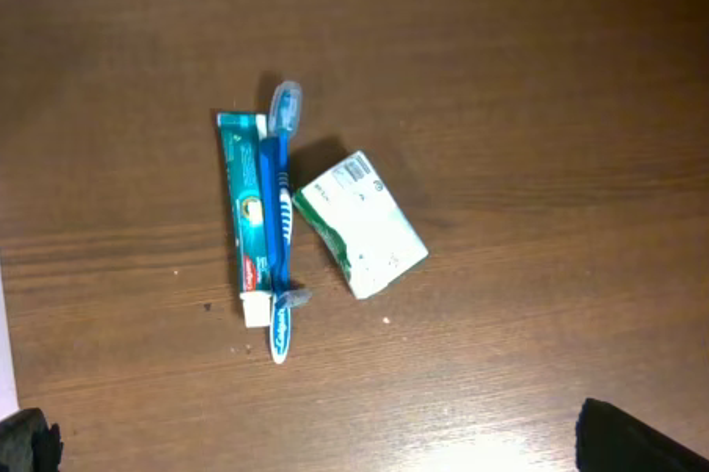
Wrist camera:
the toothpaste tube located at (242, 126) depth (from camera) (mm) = 353
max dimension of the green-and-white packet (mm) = 83
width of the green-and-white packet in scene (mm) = 52
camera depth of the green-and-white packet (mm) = 333
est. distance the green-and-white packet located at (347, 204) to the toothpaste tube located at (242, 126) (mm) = 92
